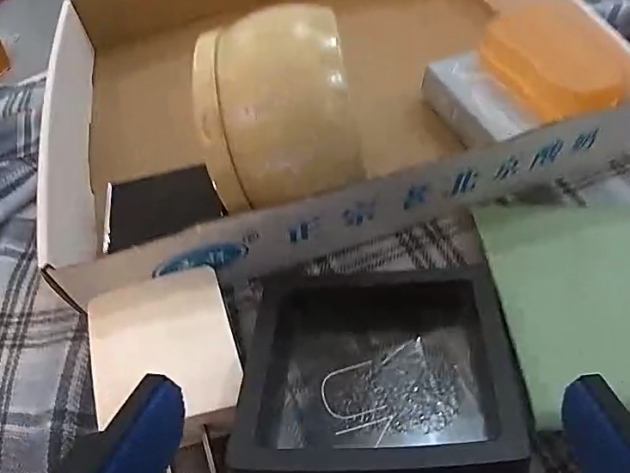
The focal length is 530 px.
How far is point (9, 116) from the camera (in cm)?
23.4
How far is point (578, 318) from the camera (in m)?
0.149
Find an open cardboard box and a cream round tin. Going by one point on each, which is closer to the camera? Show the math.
Open cardboard box: pixel (65, 136), depth ≈ 18.5 cm
Cream round tin: pixel (280, 110), depth ≈ 14.3 cm
Depths: 14.3 < 18.5
Closer: cream round tin
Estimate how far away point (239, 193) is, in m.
0.151
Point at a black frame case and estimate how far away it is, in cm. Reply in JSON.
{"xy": [383, 334], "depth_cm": 14.7}
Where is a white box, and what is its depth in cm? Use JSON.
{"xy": [160, 342], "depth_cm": 14.1}
